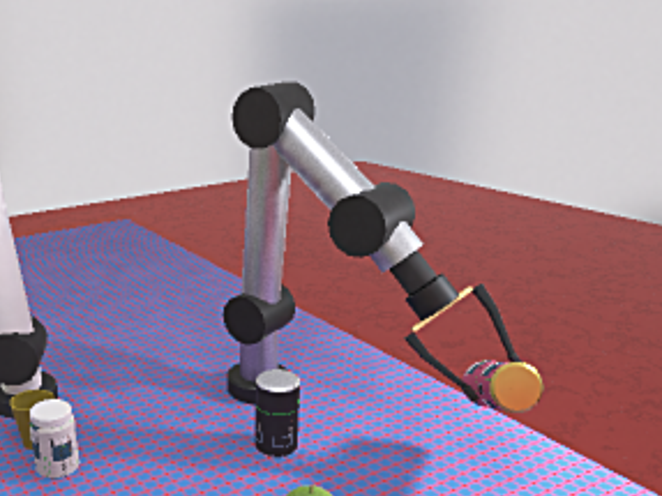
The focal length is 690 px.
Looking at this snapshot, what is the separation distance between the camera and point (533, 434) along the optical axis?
1160mm

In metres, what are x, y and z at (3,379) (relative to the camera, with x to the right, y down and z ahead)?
(-0.540, 0.215, 1.058)

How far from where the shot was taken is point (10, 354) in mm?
1048

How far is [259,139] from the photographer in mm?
1049

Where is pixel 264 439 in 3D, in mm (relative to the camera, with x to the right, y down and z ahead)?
(-97, 289, 1027)

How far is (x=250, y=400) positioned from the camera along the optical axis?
3.859 ft

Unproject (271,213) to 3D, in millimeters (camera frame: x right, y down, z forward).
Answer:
(-94, -52, 1099)

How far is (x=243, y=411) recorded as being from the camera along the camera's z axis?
3.797 ft

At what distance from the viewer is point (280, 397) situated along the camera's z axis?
1001mm

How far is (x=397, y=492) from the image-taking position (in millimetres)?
982

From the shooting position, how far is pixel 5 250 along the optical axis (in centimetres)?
102.5

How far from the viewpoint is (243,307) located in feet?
3.75
